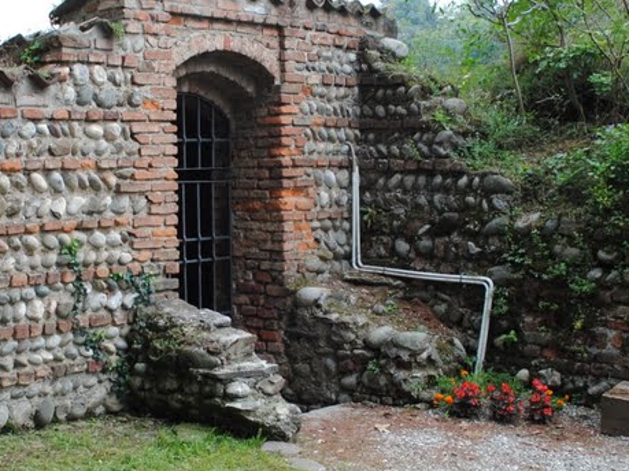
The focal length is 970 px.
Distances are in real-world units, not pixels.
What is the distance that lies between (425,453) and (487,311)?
237cm

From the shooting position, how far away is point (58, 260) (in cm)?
766

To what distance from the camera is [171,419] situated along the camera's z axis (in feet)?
25.8

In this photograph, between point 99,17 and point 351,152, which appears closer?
point 99,17

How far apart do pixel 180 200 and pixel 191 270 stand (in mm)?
727

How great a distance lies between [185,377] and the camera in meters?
7.77

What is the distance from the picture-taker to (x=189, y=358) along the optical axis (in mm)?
7740

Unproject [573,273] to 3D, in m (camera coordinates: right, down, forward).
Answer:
(2.30, 0.35, 9.02)

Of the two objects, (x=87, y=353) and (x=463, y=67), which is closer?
(x=87, y=353)

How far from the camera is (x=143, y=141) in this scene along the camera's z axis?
27.1 ft

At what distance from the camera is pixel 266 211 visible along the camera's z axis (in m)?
9.85

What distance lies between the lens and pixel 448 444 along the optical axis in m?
7.69

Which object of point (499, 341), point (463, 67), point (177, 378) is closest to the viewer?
point (177, 378)

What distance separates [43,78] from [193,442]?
3.03 meters

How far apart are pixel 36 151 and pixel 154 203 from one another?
1264 millimetres

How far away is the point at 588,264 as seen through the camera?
353 inches

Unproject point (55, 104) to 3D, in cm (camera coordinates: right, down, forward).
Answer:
(-206, -104, 761)

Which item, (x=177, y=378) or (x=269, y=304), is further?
(x=269, y=304)

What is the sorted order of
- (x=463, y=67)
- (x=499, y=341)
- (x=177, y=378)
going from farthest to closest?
1. (x=463, y=67)
2. (x=499, y=341)
3. (x=177, y=378)

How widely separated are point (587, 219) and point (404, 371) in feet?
6.91

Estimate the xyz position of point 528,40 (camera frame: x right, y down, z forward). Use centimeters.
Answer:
(237, -218, 1137)

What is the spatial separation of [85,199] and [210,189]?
2275 millimetres

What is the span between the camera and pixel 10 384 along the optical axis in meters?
7.32
